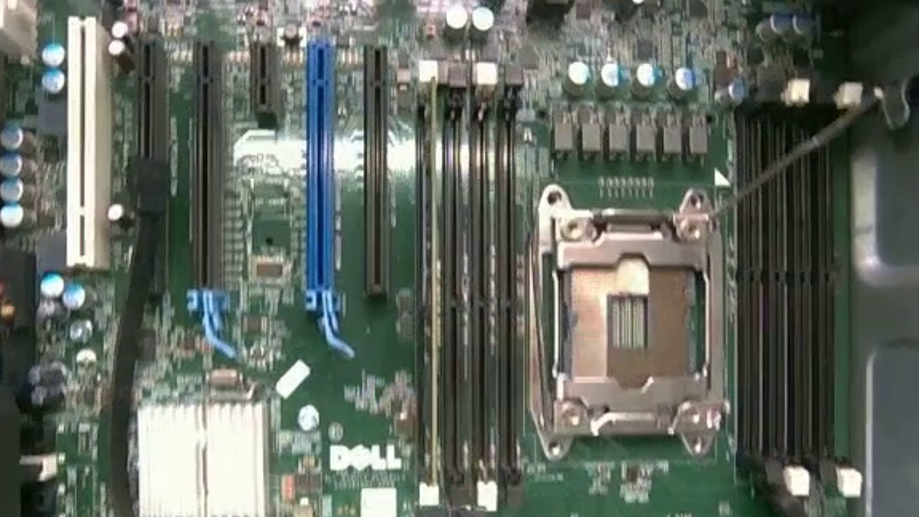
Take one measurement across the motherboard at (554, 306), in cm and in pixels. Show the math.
Actual size ≈ 30.4 cm
Opposite edges: (42, 318), (846, 300)
Apparent size = √((846 − 42)² + (318 − 300)²) = 804 px
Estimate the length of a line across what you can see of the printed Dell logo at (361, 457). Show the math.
Actual size ≈ 2.5 cm
Opposite edges: (329, 458), (397, 457)
Apparent size = √((397 − 329)² + (458 − 457)²) = 68 px
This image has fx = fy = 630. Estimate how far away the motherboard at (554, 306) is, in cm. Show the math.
Depth = focal length × actual size / apparent size = 630 × 30.4 / 804 = 23.8 cm
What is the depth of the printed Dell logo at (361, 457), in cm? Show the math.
Depth = focal length × actual size / apparent size = 630 × 2.5 / 68 = 23.2 cm
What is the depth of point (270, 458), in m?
0.232
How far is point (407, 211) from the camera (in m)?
0.236
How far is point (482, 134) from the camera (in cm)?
23.5
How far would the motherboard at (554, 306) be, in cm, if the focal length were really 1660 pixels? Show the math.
Depth = focal length × actual size / apparent size = 1660 × 30.4 / 804 = 62.8 cm
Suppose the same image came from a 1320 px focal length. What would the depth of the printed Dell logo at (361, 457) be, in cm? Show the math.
Depth = focal length × actual size / apparent size = 1320 × 2.5 / 68 = 48.5 cm
